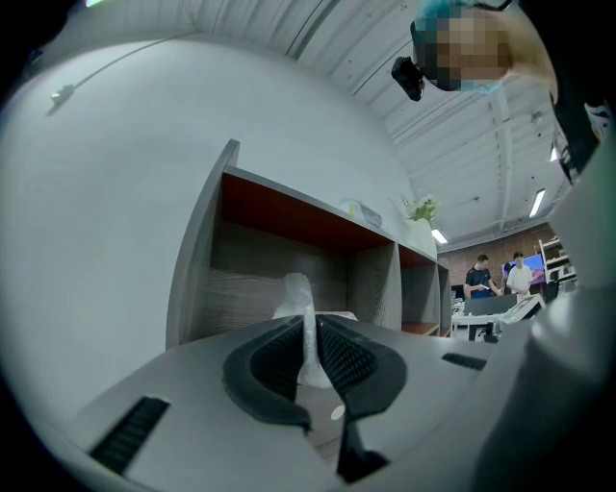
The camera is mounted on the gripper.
The distance separating the surface at x=419, y=130 and the surface at x=274, y=287 is roughly 208.9 centimetres.
The real-world distance between the surface at x=364, y=255 and the surface at x=211, y=232 is approximately 29.3 centimetres.
The distance between the lens and the surface at x=274, y=287 is 25.0 centimetres.
